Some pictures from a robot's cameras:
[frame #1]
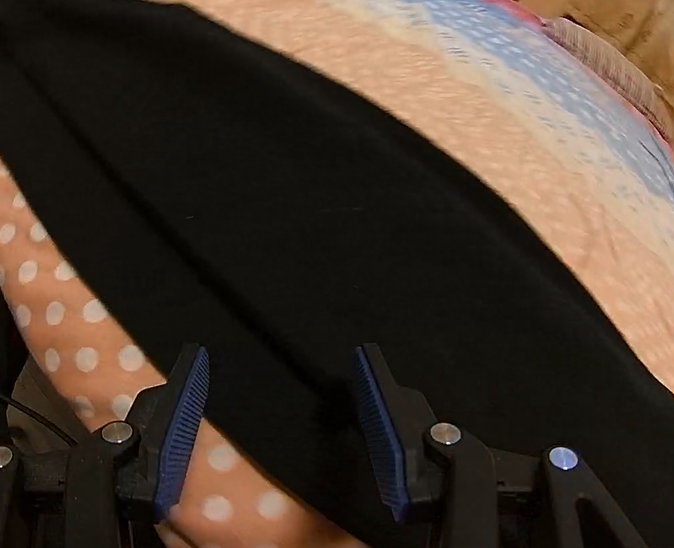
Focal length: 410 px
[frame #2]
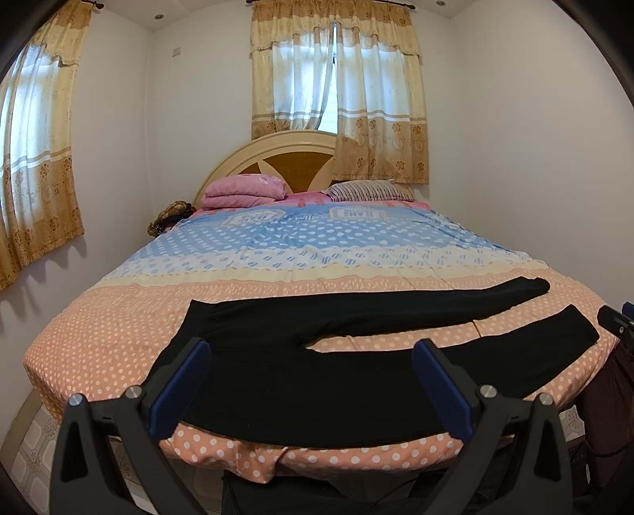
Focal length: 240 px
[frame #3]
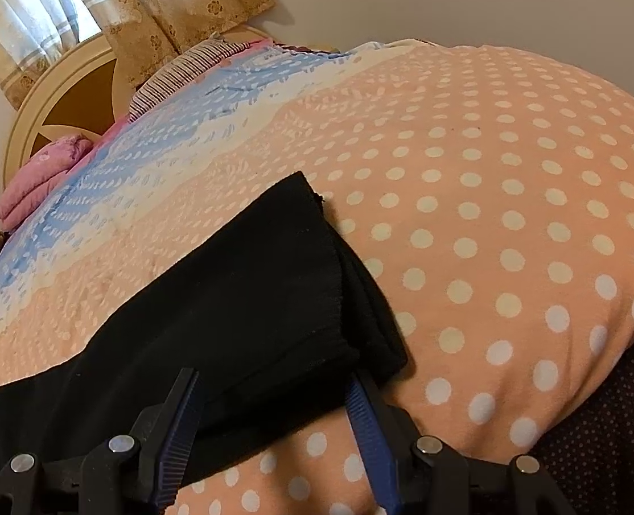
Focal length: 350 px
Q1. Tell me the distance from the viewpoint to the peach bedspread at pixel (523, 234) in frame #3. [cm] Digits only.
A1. 12.7

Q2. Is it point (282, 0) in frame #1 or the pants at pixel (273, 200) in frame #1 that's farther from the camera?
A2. point (282, 0) in frame #1

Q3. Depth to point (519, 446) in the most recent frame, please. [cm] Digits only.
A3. 9.2

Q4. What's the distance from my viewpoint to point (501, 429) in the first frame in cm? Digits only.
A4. 15.4

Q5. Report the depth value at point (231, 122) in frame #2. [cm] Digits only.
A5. 173.7

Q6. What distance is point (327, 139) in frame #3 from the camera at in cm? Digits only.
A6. 27.1

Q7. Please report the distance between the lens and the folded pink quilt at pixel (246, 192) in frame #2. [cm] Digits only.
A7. 155.2

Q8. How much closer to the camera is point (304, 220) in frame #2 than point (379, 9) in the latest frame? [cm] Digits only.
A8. 43.3

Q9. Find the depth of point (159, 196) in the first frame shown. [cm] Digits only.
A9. 16.5

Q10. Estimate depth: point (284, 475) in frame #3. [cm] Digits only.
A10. 11.6

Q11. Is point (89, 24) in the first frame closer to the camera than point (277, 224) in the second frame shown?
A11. Yes

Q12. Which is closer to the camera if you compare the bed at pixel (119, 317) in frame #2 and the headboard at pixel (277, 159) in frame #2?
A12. bed

